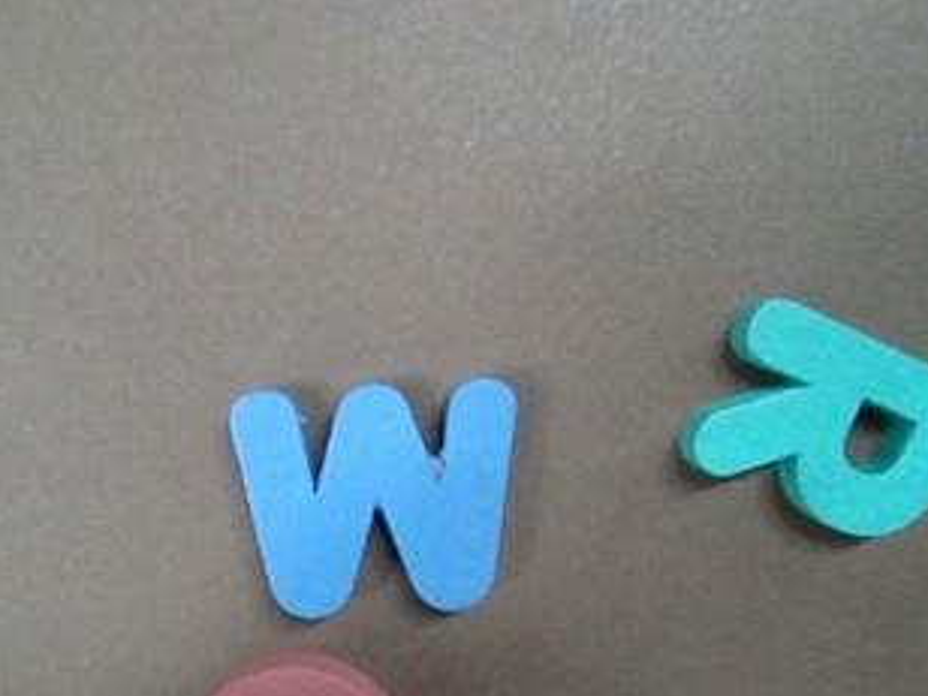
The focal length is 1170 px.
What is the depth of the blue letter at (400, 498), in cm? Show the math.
Actual size ~ 3.4 cm
Endpoints: (253, 507), (505, 493)
Apparent size = sqrt((505 - 253)**2 + (507 - 493)**2) = 252 px
Distance from the camera = focal length * actual size / apparent size = 1170 * 3.4 / 252 = 15.8 cm
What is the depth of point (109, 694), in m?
0.167
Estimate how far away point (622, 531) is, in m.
0.164
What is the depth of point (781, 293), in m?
0.160
